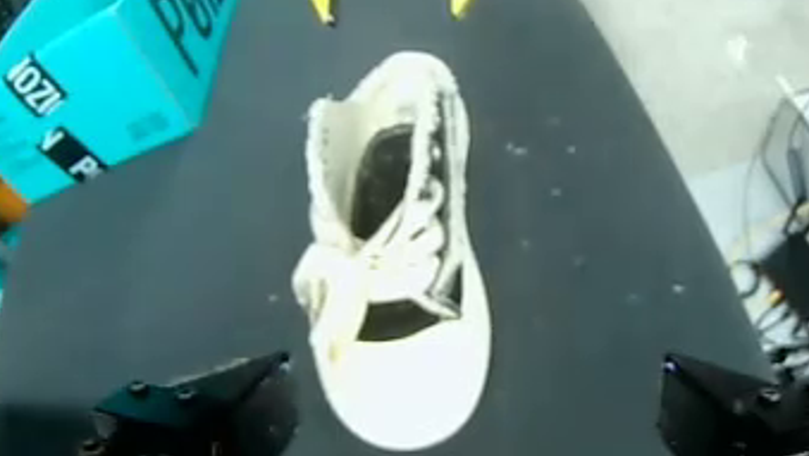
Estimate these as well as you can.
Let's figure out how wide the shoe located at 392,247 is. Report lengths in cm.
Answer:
9.0 centimetres.
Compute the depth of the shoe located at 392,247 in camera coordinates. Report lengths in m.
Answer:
0.233 metres.
